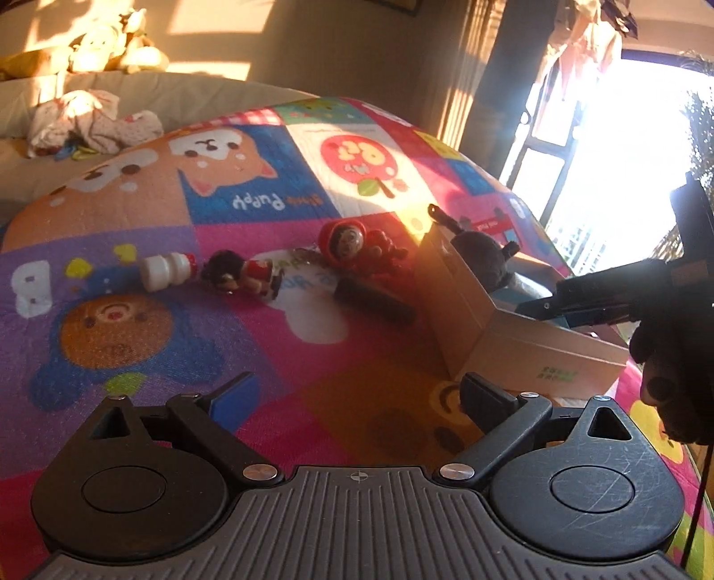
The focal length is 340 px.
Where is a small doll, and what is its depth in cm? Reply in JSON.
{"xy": [226, 271], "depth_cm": 24.1}
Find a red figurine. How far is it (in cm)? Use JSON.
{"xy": [346, 242], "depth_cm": 33.0}
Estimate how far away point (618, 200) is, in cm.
205.5
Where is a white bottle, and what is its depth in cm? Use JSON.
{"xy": [167, 271], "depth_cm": 22.1}
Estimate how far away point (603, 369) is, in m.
0.25
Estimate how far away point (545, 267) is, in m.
0.40
